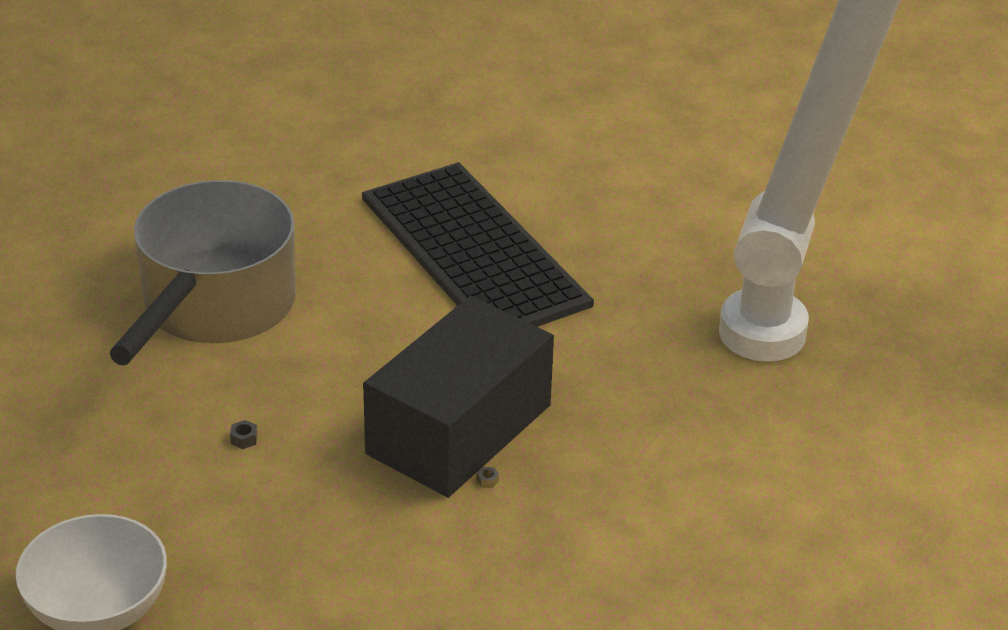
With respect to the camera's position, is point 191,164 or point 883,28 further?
point 191,164

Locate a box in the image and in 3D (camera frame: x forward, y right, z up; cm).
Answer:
(457, 395), at (197.8, -4.5, -7.8)

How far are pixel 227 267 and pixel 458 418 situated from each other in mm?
445

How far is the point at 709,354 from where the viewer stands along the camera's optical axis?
218.4 cm

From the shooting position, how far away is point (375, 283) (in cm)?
226.9

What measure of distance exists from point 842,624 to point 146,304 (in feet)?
2.710

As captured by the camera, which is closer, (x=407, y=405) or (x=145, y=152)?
(x=407, y=405)

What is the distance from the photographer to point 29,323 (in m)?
2.201

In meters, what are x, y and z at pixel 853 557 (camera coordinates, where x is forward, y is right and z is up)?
(1.952, 0.333, -0.232)

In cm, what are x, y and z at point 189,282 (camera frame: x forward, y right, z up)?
(211.4, -32.5, 3.4)

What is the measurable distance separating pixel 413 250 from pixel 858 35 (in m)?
0.604

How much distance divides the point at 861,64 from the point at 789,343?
346 mm

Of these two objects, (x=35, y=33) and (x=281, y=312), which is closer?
(x=281, y=312)

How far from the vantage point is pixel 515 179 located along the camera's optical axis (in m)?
2.431

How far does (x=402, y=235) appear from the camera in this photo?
2317 mm

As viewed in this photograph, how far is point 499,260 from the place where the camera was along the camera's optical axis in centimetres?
227.8

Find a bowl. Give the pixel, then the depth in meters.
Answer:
[92,572], 1.907 meters

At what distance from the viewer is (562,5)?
2752mm

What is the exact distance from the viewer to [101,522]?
74.93 inches
